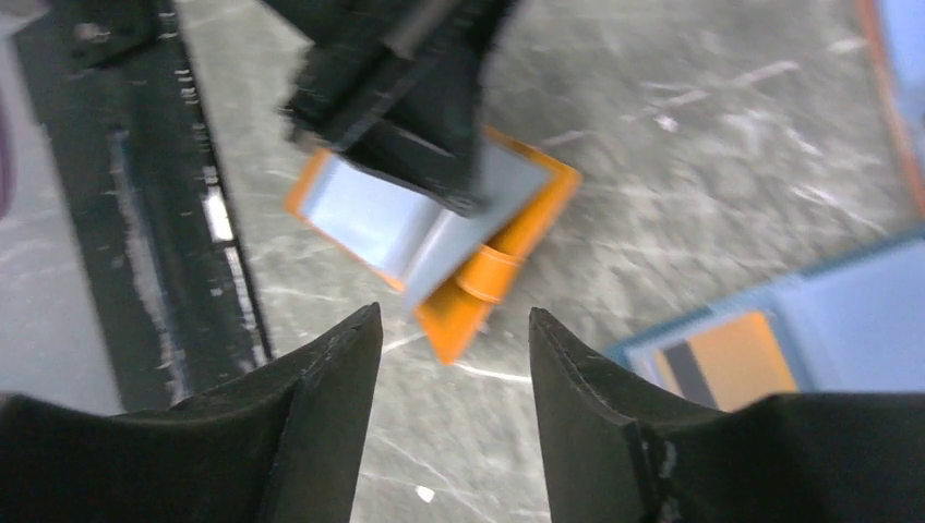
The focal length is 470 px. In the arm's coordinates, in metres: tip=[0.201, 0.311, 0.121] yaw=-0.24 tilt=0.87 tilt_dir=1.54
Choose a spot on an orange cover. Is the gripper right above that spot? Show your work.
Orange cover: pixel (451, 315)
Where the gripper would land: (489, 300)
Offset right in the picture: about -0.021 m
Offset up in the picture: about -0.008 m
Picture right, in the arm's axes = (cos(yaw), sin(yaw)) = (cos(-0.24), sin(-0.24)) = (0.971, -0.238)
Picture up, in the arm's axes = (-sin(yaw), cos(yaw)) = (0.238, 0.971)
Move = offset right * picture right + offset up * picture up = -0.021 * (0.971, -0.238) + (-0.008) * (0.238, 0.971) = (-0.022, -0.003) m
Goal = tip + move = (0.201, 0.311) + (-0.022, -0.003) = (0.179, 0.308) m
Distance to move = sqrt((-0.022)^2 + (-0.003)^2) = 0.022 m
Lined up (within 0.02 m)? 0.022 >= 0.02, so no
